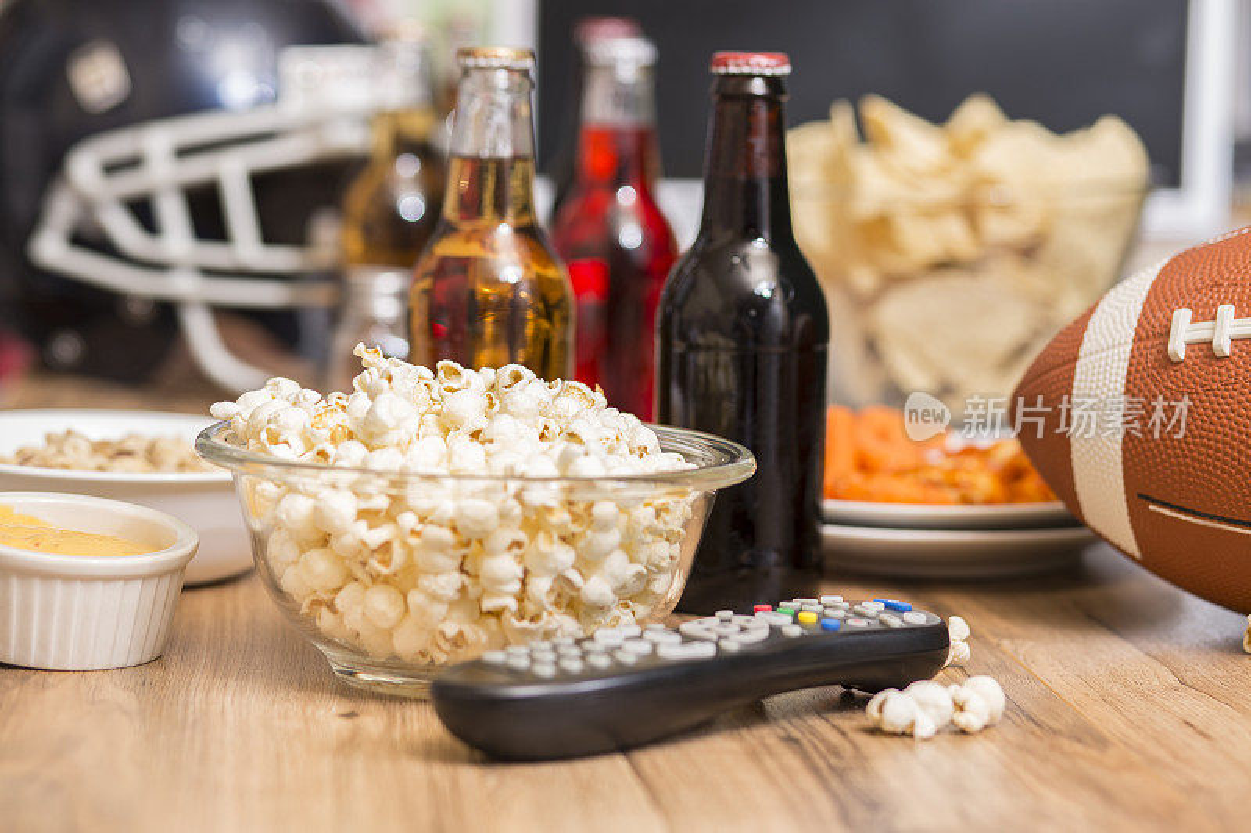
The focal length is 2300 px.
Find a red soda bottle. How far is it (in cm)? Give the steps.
Pixel: (615, 224)
Endpoints: (615, 39), (621, 408)
Size in the image = √((621 - 615)² + (408 - 39)²) = 369 px
Actual size ≈ 18.5 cm
Distance from the camera = focal length × actual size / size in the image = 2300 × 18.5 / 369 = 115.3 cm
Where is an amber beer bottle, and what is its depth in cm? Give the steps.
Pixel: (751, 347)
Endpoints: (737, 52), (756, 600)
Size in the image = √((756 - 737)² + (600 - 52)²) = 548 px
Actual size ≈ 20.7 cm
Distance from the camera = focal length × actual size / size in the image = 2300 × 20.7 / 548 = 86.9 cm
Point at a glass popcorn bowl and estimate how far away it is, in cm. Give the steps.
Pixel: (468, 554)
Endpoints: (257, 568), (698, 539)
Size in the image = √((698 - 257)² + (568 - 539)²) = 442 px
Actual size ≈ 14.3 cm
Distance from the camera = focal length × actual size / size in the image = 2300 × 14.3 / 442 = 74.4 cm
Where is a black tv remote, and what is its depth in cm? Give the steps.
Pixel: (679, 675)
Endpoints: (440, 713), (946, 629)
Size in the image = √((946 - 440)² + (713 - 629)²) = 513 px
Actual size ≈ 16.1 cm
Distance from the camera = focal length × actual size / size in the image = 2300 × 16.1 / 513 = 72.2 cm
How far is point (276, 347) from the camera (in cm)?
150.9
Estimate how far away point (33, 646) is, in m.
0.791
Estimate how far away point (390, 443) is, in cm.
76.0
